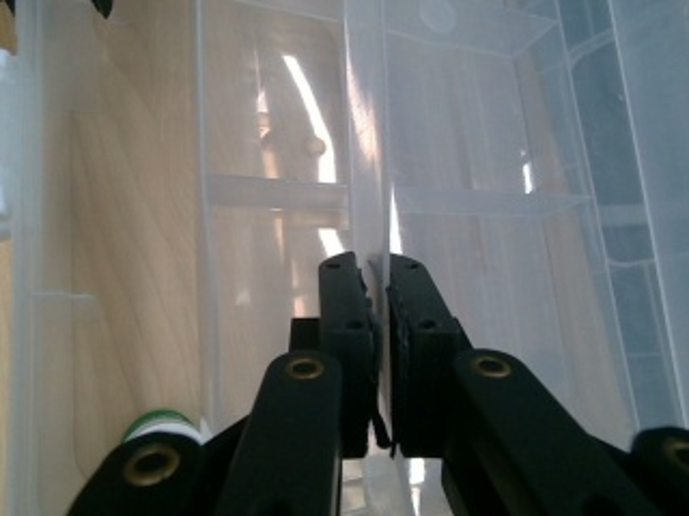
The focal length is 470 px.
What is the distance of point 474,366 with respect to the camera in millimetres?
73

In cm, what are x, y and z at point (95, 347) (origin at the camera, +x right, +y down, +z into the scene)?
(-13.2, 4.7, 24.2)

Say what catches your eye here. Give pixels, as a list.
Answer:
- clear compartment tray (369, 151)

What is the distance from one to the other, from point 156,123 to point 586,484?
0.289m

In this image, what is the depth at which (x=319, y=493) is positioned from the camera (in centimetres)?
4.9

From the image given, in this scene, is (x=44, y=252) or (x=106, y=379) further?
(x=106, y=379)

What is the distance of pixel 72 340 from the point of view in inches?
9.36

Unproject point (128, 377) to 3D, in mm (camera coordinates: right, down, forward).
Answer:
(-116, 64, 246)

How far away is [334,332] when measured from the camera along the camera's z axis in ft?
0.257

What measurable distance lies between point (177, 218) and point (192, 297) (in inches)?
1.90

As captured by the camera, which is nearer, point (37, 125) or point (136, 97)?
point (37, 125)

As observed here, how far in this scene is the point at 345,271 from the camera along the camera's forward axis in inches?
4.14

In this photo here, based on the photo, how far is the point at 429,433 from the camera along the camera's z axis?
0.081m

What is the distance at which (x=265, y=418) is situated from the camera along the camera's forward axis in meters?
0.061

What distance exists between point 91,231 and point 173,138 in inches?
2.92

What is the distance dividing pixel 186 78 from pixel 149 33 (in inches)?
1.41

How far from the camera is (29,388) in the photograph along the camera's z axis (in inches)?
5.78

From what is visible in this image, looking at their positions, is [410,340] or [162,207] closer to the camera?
[410,340]
